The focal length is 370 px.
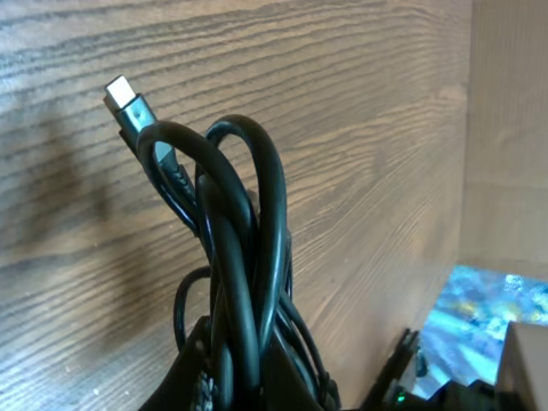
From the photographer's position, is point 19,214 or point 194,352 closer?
point 194,352

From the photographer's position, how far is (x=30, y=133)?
0.14 m

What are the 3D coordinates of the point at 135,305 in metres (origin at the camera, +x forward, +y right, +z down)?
(0.191, -0.074, 0.053)

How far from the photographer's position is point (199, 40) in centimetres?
20.7

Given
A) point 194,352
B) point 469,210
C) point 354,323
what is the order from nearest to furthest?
point 194,352 < point 354,323 < point 469,210

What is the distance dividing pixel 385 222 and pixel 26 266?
429mm

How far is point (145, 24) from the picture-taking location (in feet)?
0.58

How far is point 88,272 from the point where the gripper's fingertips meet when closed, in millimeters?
106

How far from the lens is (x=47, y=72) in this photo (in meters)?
0.14

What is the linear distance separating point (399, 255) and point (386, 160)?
15.9 centimetres

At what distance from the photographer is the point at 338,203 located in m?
0.38

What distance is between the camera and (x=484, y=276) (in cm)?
96.1

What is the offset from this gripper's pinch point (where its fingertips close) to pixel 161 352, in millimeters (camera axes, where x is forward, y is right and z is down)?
(115, -56, 51)

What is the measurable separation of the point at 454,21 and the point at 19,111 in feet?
2.44

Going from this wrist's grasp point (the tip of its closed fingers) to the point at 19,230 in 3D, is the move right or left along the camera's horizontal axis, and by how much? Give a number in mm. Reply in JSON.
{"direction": "left", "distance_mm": 93}

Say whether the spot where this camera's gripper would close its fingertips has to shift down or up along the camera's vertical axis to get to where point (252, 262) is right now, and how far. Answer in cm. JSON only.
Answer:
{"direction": "up", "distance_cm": 2.1}

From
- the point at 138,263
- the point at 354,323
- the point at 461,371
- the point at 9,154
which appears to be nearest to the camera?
the point at 9,154

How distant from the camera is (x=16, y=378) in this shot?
14.5cm

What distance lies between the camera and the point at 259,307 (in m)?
0.08

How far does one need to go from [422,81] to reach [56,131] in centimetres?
53.8

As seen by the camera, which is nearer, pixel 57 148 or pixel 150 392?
pixel 57 148

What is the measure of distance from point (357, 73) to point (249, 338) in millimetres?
355

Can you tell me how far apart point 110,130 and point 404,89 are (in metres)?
0.43

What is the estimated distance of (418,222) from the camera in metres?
0.62

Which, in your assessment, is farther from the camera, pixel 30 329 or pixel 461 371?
pixel 461 371

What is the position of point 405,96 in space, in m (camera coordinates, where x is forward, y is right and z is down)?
(0.509, 0.174, -0.145)

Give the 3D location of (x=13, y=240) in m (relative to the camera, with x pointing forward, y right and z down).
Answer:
(0.139, -0.104, 0.014)
